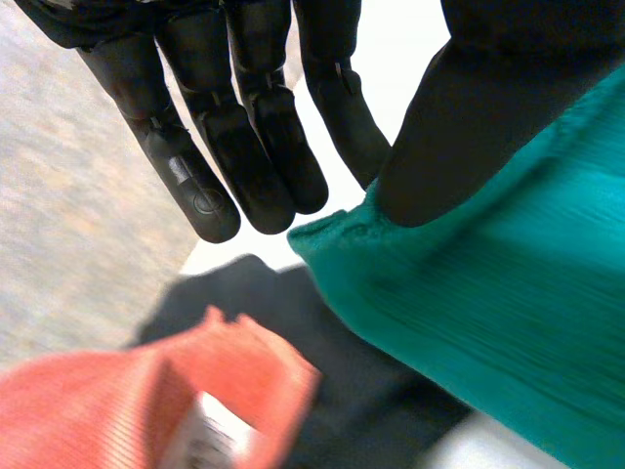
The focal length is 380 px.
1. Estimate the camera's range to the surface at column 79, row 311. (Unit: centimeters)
Approximately 49.2 cm
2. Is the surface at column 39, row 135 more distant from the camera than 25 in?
No
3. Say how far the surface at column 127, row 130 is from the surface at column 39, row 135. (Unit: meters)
Approximately 0.094 m
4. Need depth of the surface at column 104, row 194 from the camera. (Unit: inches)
Approximately 19.0 in
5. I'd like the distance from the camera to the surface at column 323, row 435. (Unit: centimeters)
Approximately 17.3 cm
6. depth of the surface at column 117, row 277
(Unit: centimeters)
Approximately 50.6 cm
